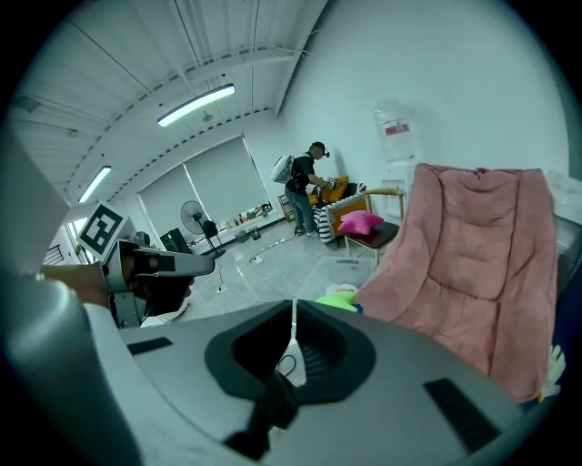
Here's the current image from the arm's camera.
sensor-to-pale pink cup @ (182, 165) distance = not in frame
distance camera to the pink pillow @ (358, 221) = 3 ft
